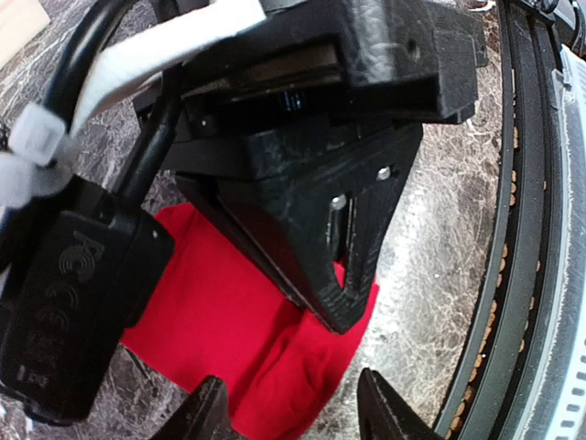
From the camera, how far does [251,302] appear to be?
134 millimetres

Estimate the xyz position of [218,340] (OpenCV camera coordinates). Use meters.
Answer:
(-0.029, 0.052, 0.130)

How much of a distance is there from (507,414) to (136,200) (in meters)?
0.20

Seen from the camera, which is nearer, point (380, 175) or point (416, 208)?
point (380, 175)

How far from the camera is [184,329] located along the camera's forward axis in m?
0.13

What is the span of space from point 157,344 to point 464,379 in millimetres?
151

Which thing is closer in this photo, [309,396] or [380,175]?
[380,175]

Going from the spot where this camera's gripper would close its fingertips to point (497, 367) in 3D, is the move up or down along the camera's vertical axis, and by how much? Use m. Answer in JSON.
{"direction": "down", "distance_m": 0.025}

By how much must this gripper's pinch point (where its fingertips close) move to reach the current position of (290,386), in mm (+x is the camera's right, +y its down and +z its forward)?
(0, 15, 25)

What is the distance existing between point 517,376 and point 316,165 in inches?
6.66

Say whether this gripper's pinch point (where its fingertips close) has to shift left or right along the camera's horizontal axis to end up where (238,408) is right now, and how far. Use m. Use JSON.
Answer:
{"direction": "left", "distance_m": 0.022}

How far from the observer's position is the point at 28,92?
16.8cm

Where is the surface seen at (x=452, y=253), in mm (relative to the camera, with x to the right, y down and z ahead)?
(85, 16, 145)

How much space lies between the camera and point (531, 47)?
0.648 ft

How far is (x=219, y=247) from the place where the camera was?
0.461ft

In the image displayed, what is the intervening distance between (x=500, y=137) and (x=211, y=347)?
20.7cm

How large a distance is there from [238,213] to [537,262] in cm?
17.9

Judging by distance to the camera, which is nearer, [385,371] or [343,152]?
[343,152]

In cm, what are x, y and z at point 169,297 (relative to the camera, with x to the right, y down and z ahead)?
(-5.3, 3.5, 13.4)

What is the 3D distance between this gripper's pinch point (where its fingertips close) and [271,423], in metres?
0.04

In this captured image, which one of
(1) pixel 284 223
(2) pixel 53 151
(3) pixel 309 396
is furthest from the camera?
(3) pixel 309 396

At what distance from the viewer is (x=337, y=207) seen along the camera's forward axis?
2.80 inches

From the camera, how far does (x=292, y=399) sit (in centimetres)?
11.4

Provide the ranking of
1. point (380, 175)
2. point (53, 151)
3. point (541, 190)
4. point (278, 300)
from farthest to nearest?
point (541, 190) → point (278, 300) → point (380, 175) → point (53, 151)

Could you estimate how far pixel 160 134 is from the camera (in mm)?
61

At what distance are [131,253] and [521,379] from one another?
0.20 meters

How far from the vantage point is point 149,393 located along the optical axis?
0.403ft
